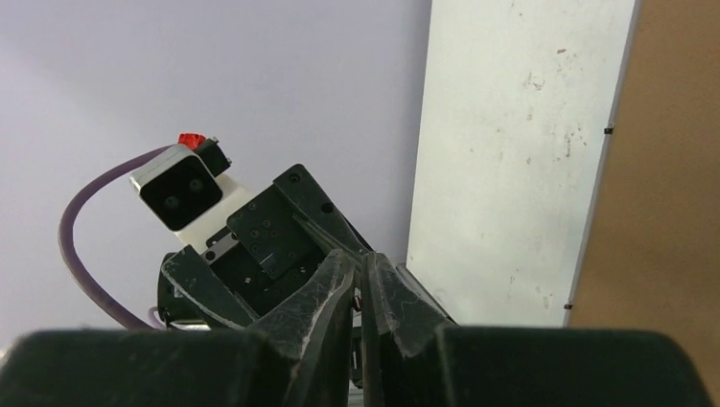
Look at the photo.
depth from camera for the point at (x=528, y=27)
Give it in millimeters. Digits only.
446

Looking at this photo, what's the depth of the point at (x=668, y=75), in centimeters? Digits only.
25.8

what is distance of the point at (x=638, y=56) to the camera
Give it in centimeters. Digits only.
28.3

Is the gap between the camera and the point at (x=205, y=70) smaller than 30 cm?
no

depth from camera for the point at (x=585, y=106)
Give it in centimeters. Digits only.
35.5

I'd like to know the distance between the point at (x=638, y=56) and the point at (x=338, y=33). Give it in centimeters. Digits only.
57.4

